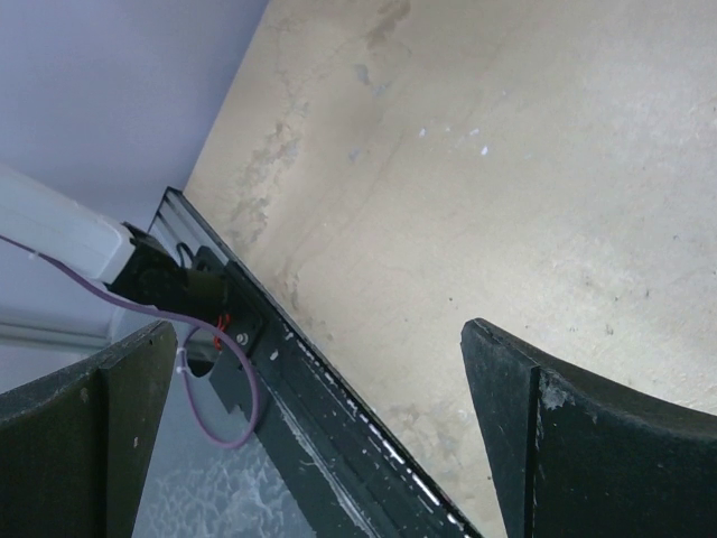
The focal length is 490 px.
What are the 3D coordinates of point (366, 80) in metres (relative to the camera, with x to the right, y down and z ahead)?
(0.008, -0.199, 0.513)

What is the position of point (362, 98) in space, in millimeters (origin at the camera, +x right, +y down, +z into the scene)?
(3, -180, 513)

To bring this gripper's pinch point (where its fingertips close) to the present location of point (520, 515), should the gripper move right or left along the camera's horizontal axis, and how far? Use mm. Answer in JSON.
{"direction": "right", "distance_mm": 49}

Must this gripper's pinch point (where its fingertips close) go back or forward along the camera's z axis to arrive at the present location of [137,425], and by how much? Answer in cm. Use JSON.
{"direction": "back", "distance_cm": 3.5}

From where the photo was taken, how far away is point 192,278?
1.793ft

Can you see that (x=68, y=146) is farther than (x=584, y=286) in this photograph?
Yes

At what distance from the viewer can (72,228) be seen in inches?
17.20

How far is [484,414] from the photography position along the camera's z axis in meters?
0.133

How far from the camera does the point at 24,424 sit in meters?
0.071

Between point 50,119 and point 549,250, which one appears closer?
point 549,250

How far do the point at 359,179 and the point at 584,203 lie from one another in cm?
22.1

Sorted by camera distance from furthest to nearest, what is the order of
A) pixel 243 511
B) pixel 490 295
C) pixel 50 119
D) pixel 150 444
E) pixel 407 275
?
pixel 50 119, pixel 243 511, pixel 407 275, pixel 490 295, pixel 150 444

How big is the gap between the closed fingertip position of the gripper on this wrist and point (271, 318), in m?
0.391

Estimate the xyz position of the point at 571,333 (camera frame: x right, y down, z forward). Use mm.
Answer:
(136, 41, 320)

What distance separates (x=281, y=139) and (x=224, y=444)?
0.369 meters

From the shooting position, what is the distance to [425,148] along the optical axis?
1.439 feet

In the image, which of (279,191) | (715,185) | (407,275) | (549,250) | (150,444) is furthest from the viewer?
(279,191)

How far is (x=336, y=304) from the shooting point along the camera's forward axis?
1.548ft

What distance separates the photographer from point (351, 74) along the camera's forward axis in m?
0.534

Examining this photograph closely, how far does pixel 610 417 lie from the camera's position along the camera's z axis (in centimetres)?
7.7

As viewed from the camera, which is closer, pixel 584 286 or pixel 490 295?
pixel 584 286

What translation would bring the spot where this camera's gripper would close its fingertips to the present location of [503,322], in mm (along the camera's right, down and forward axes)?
(115, 20, 204)

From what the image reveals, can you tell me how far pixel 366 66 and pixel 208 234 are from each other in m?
0.314

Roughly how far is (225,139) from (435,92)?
0.372 m

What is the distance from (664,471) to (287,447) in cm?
43.8

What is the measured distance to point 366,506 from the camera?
0.391m

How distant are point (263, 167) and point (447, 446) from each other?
1.345 ft
